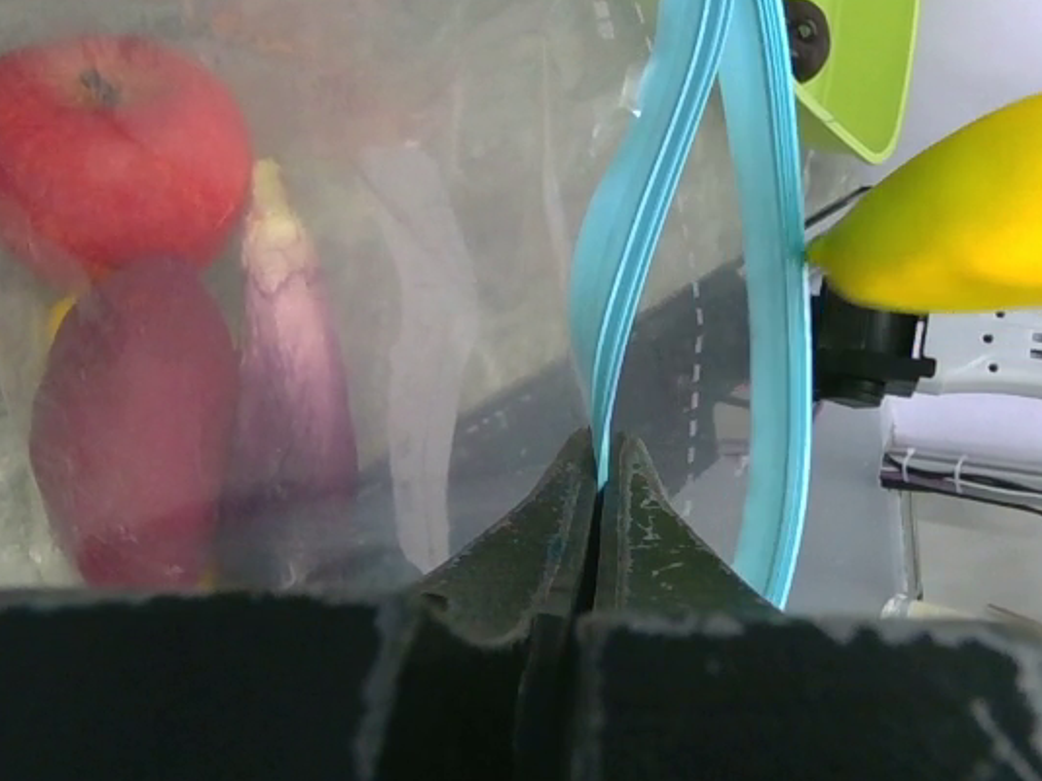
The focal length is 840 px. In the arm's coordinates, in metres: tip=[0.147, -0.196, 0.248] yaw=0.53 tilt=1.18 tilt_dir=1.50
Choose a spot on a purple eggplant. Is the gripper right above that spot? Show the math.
Purple eggplant: pixel (289, 482)
Spot straight below the gripper: (78, 388)
Offset right in the picture ≈ 0.071 m
Offset up in the picture ≈ -0.041 m
Picture right, in the arm's axes = (cos(yaw), sin(yaw)) = (cos(0.53), sin(0.53)) = (0.863, 0.506)
Picture up, in the arm's axes = (-sin(yaw), cos(yaw)) = (-0.506, 0.863)
Move = offset right × picture right + offset up × picture up = 0.071 × (0.863, 0.506) + (-0.041) × (-0.506, 0.863) = (0.082, 0.001) m
Goal = tip + move = (0.147, -0.196) + (0.082, 0.001) = (0.229, -0.195) m
Length of the move = √(0.082² + 0.001²) = 0.082 m
Lined up (within 0.02 m)? 0.082 ≥ 0.02, so no
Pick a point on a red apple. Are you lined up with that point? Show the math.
Red apple: pixel (100, 150)
Spot straight below the gripper: (78, 388)
Offset right in the picture ≈ 0.004 m
Offset up in the picture ≈ 0.081 m
Picture right, in the arm's axes = (cos(yaw), sin(yaw)) = (cos(0.53), sin(0.53)) = (0.863, 0.506)
Picture up, in the arm's axes = (-sin(yaw), cos(yaw)) = (-0.506, 0.863)
Move = offset right × picture right + offset up × picture up = 0.004 × (0.863, 0.506) + 0.081 × (-0.506, 0.863) = (-0.038, 0.072) m
Goal = tip + move = (0.147, -0.196) + (-0.038, 0.072) = (0.109, -0.124) m
Length of the move = √((-0.038)² + 0.072²) = 0.081 m
Lined up (within 0.02 m)? 0.081 ≥ 0.02, so no
